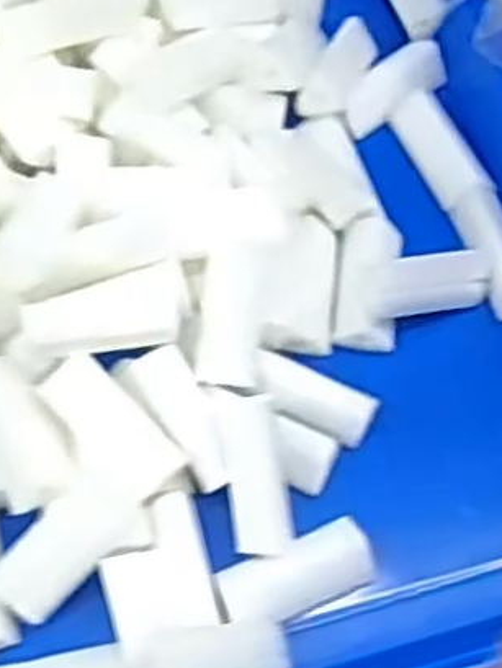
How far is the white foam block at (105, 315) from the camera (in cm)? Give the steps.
Edges: (21, 337), (189, 295)
Real size ≈ 5.3 cm
Apparent size = sqrt((189 - 21)^2 + (337 - 295)^2) = 173 px
Focal length ≈ 1080 px
Depth = focal length * real size / apparent size = 1080 * 5.3 / 173 = 33.1 cm
